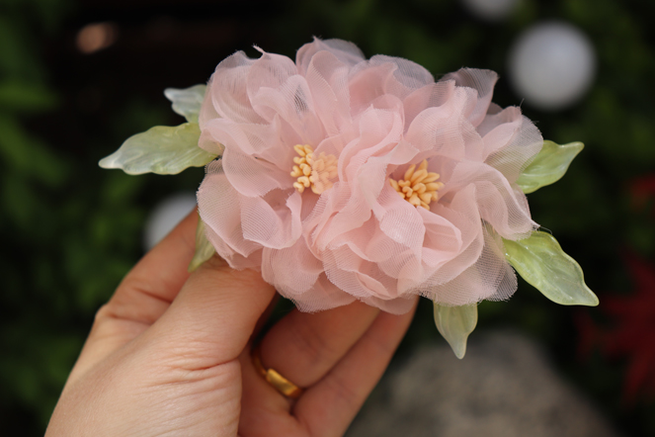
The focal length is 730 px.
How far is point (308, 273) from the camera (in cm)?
18.5
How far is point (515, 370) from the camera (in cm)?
33.3
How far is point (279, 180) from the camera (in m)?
0.191
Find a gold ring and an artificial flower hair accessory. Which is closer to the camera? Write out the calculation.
Gold ring: pixel (275, 377), depth ≈ 24.0 cm
Artificial flower hair accessory: pixel (365, 181), depth ≈ 17.7 cm
Compare the depths: 17.7 < 24.0
Closer to the camera: artificial flower hair accessory
